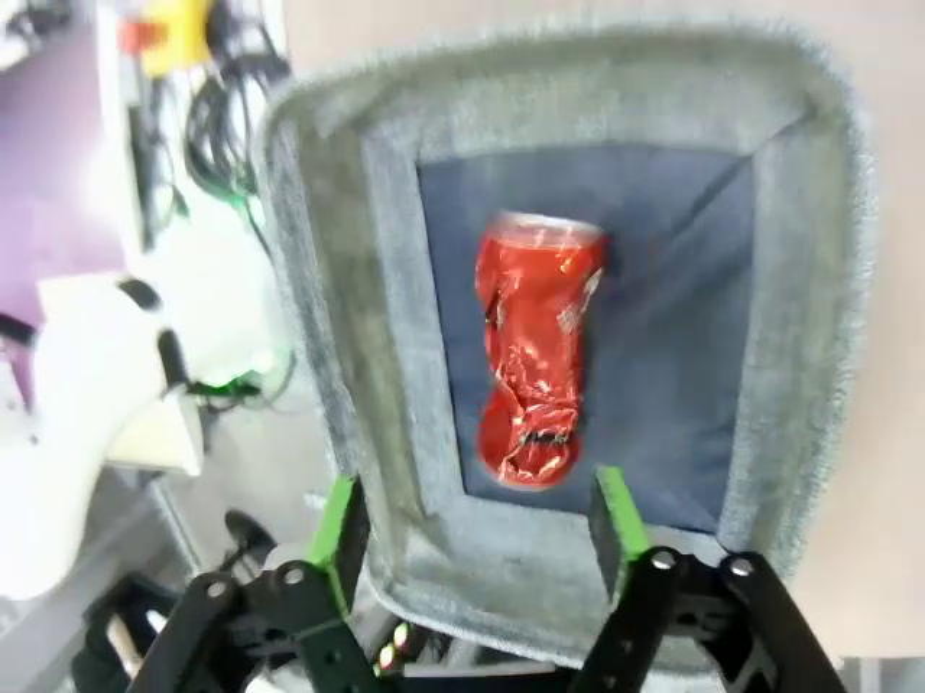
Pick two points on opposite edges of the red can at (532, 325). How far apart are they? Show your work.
True size ≈ 13.3 cm
Endpoints: (508, 485), (549, 216)
Size in the image = √((549 − 508)² + (485 − 216)²) = 272 px
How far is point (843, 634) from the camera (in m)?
0.262
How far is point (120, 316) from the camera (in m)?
0.369
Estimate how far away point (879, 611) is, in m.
0.244
